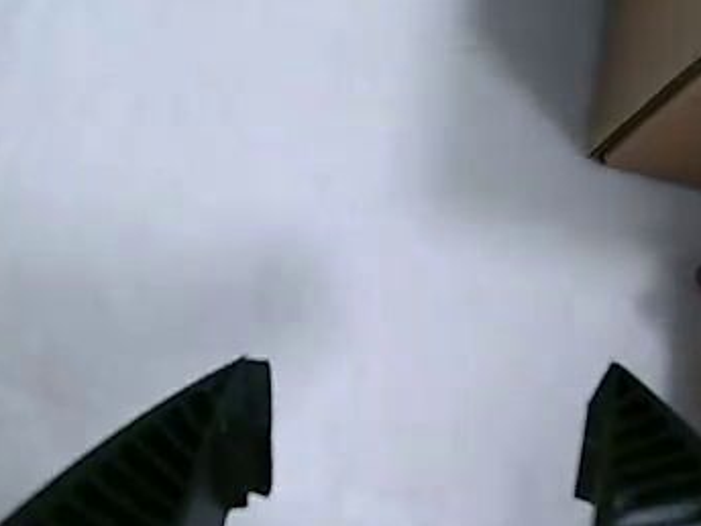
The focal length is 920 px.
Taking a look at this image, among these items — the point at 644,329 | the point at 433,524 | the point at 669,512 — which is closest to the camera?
the point at 669,512

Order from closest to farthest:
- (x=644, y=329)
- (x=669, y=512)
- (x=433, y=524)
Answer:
(x=669, y=512), (x=433, y=524), (x=644, y=329)

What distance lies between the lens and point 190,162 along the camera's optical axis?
0.19m

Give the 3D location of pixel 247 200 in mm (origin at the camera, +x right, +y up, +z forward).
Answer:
(-21, 13, 188)

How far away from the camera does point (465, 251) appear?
19.3 cm

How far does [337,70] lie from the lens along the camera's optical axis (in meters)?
0.20

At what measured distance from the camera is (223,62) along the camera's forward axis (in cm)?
19.7

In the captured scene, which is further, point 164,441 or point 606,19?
point 606,19

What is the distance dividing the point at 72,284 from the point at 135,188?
0.02 m

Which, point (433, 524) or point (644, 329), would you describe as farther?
point (644, 329)

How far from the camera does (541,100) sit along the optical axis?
208 mm

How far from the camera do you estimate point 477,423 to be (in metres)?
0.18

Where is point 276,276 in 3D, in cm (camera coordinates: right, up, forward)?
(-1.5, -0.3, 18.4)

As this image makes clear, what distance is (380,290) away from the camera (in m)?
0.19

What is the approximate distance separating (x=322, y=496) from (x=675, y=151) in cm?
10.0

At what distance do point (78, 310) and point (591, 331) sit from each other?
0.340 ft

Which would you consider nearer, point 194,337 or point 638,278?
point 194,337

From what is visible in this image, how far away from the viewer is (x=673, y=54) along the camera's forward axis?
0.560ft

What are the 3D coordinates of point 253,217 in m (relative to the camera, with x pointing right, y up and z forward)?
(-0.020, 0.009, 0.187)

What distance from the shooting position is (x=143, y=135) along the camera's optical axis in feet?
0.62

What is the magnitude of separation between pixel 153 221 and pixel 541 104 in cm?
9.0

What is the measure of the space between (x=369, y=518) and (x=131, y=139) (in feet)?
0.29

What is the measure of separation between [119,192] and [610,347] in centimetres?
10.5
